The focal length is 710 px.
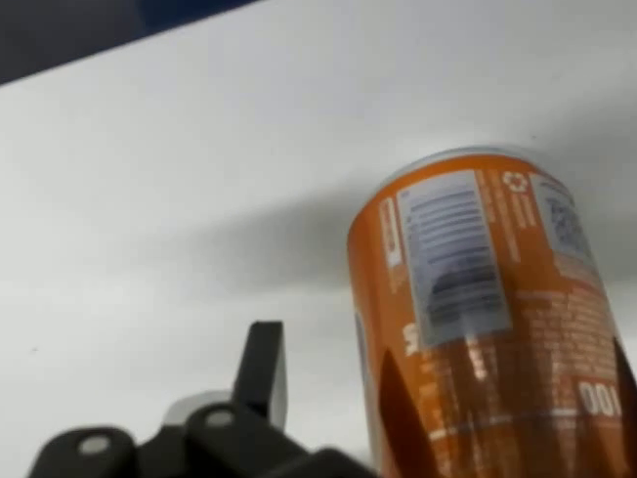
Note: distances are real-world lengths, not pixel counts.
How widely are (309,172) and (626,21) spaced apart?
7.2cm

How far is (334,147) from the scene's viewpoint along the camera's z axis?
15.7cm

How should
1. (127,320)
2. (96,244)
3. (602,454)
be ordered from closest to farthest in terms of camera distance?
(602,454)
(96,244)
(127,320)

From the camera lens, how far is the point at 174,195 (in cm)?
16.6

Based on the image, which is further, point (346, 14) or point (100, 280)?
point (100, 280)

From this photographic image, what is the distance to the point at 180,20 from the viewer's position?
0.131 metres

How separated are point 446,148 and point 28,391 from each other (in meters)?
0.162

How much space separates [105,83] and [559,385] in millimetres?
102

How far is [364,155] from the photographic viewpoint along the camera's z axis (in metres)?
0.160

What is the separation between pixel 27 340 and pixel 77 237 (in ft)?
0.177

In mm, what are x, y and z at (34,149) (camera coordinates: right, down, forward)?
(-59, -19, 150)

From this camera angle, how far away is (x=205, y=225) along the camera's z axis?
0.574 feet

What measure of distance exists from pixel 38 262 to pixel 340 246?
7.6 centimetres

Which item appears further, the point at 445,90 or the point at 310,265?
the point at 310,265

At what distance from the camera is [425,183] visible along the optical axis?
0.157 metres

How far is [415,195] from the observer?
0.156 m

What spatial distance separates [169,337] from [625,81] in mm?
143

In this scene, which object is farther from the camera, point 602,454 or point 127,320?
point 127,320

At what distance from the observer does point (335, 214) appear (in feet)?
0.577

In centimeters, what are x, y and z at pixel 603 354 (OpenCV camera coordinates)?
(5.5, 2.2, 13.7)

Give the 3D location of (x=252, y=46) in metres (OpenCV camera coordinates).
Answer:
(-0.012, -0.036, 0.135)

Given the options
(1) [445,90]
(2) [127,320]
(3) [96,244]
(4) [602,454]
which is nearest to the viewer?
(4) [602,454]

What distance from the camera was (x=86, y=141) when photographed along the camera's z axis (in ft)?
0.493
